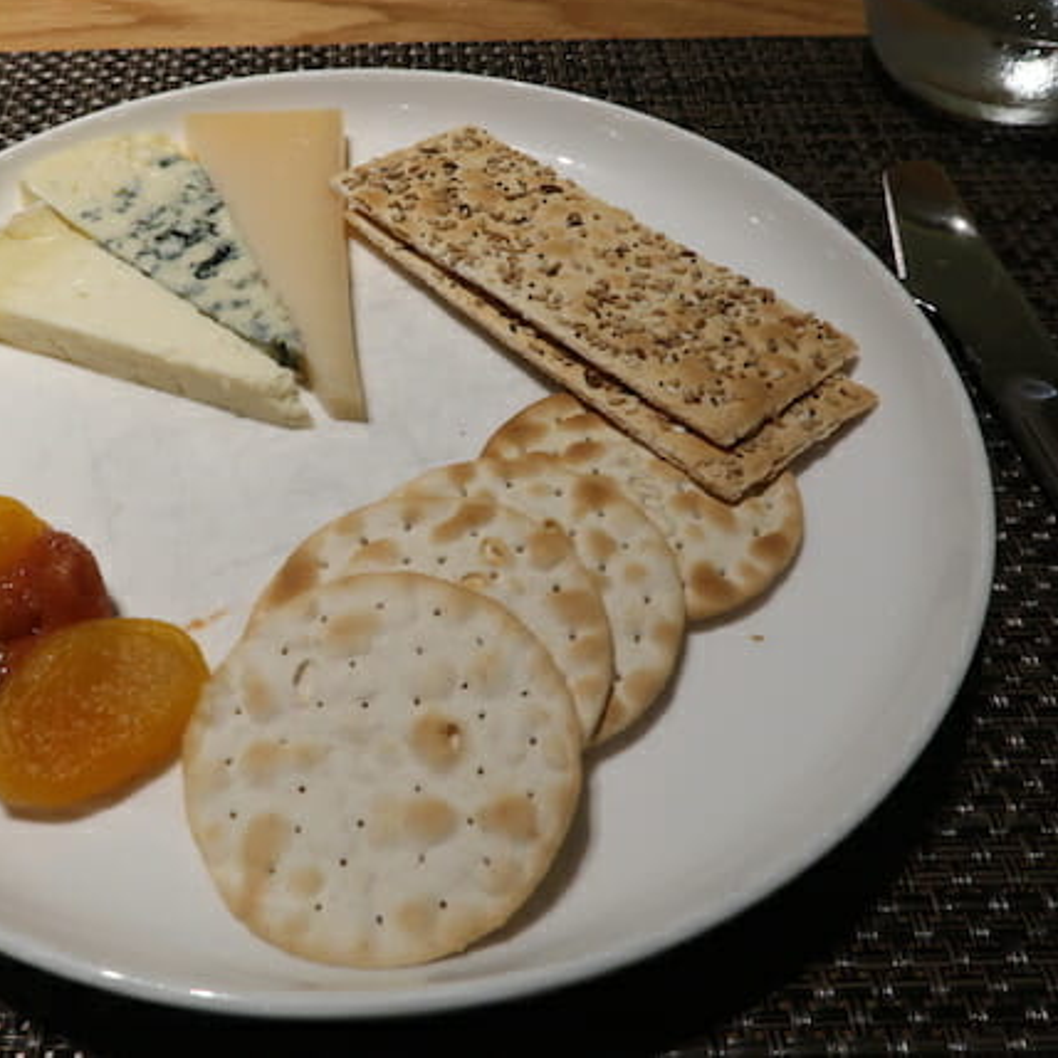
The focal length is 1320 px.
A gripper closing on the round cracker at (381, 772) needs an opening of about 6.2 cm.
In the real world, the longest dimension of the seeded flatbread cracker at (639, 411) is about 9.9 cm.
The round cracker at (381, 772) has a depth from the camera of 20.2 cm.
